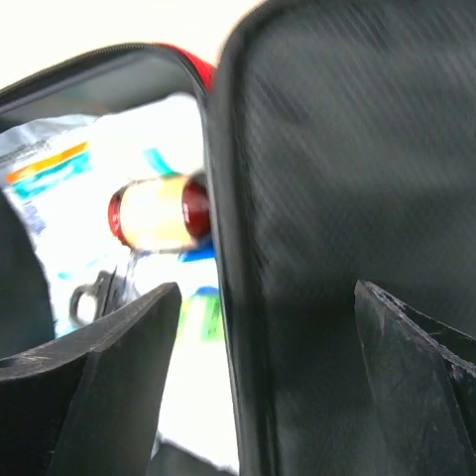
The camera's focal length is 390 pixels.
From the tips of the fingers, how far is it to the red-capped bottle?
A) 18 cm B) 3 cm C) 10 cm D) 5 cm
C
